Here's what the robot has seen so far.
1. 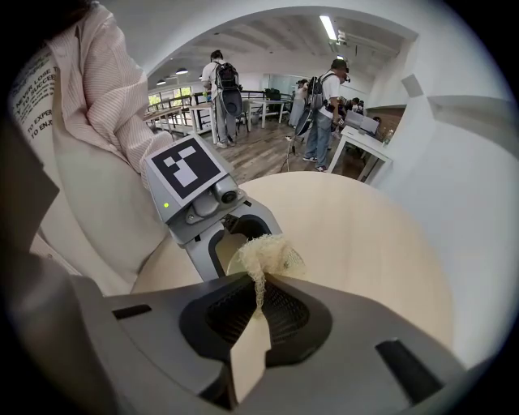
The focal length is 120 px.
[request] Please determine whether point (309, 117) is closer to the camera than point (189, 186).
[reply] No.
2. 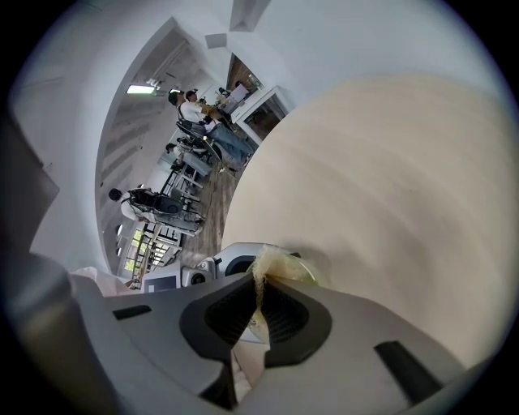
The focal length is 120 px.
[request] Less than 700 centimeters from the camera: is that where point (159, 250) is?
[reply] Yes.
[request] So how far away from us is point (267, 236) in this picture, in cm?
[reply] 26.9 centimeters.
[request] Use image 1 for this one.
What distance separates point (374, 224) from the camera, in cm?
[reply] 30.2 centimeters.
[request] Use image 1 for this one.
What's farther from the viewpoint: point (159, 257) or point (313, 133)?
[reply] Point (313, 133).
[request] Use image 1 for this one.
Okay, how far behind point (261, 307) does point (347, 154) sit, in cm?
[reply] 247.1 centimeters.
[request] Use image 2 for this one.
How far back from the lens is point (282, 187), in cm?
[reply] 29.5 centimeters.
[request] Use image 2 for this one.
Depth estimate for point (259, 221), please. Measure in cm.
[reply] 30.0 centimeters.
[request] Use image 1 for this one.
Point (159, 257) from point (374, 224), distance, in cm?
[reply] 59.7 centimeters.
